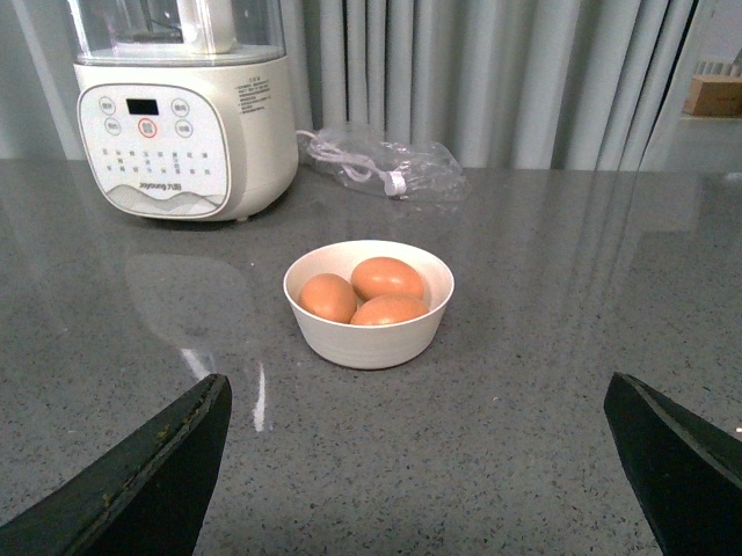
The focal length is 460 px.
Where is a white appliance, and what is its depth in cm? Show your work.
Location: (187, 116)
Edges: (78, 110), (291, 110)
Size in pixels = 291 - 78 = 213 px
Physical size: about 21.3 cm
Depth = focal length * physical size / size in pixels = 460 * 21.3 / 213 = 46.0 cm
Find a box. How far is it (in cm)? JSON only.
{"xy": [702, 101], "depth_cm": 69.3}
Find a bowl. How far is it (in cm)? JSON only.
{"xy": [354, 346], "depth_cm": 29.1}
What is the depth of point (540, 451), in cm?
25.4
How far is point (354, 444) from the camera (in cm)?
25.8
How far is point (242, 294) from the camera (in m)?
0.393
